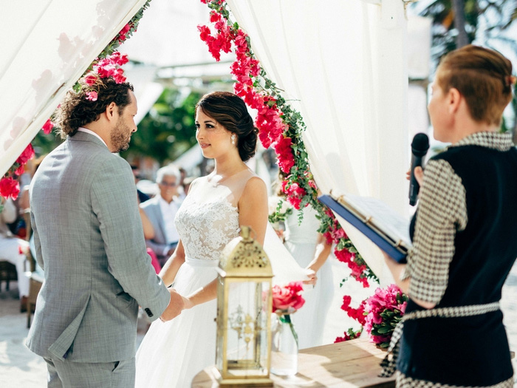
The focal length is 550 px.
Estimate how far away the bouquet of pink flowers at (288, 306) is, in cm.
206.6
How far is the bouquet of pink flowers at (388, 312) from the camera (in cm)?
278.7
